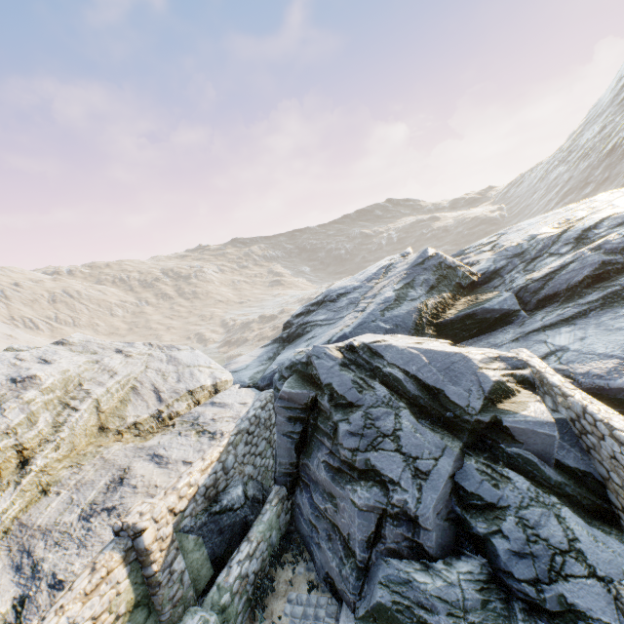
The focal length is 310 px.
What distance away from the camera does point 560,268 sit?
12.4m

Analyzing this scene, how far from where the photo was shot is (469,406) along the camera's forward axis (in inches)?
276

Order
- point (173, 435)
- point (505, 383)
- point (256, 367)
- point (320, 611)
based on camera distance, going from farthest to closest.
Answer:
point (256, 367), point (173, 435), point (505, 383), point (320, 611)

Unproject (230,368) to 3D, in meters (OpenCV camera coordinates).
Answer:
(-4.82, 3.32, 18.45)

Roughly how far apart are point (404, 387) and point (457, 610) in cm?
400

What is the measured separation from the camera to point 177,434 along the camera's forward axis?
10602mm

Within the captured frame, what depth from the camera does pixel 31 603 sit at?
572cm

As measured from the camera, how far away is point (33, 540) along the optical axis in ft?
23.2

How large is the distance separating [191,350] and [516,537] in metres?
15.7

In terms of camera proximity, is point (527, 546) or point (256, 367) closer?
point (527, 546)

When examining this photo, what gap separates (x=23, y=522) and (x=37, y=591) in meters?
2.46

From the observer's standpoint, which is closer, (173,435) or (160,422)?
(173,435)

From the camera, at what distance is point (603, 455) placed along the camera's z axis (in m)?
5.92

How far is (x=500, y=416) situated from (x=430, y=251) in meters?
9.22

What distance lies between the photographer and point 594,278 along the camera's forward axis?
11.4 metres

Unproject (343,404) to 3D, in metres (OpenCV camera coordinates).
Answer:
(0.80, 2.31, 7.83)

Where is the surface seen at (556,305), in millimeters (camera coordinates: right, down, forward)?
(9119, -237, 11648)

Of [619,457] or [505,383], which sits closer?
[619,457]

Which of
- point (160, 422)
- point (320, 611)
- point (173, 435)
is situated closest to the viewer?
point (320, 611)

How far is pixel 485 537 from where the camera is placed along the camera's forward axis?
18.4 feet

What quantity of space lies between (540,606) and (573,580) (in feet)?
2.25

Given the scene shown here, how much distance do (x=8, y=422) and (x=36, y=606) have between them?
19.9 feet

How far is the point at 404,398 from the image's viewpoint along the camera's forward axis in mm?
7688
